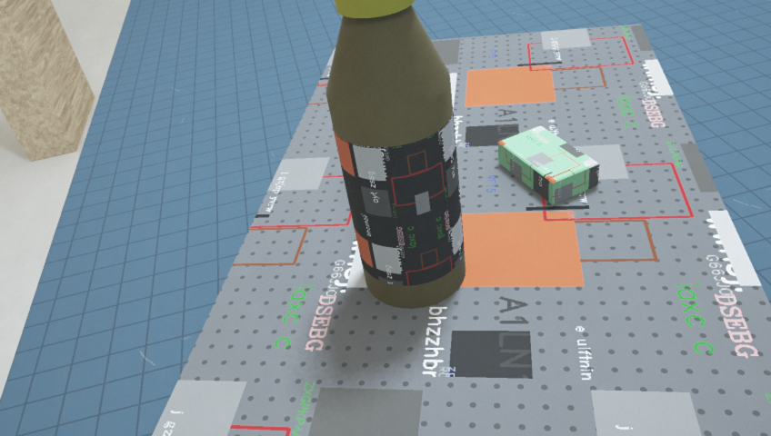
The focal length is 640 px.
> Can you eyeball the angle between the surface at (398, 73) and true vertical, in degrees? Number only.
22
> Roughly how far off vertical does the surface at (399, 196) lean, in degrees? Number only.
0
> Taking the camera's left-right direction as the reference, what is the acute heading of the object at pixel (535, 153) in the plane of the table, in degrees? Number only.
65
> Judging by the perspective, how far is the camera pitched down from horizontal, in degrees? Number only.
37
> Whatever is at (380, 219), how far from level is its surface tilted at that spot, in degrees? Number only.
90
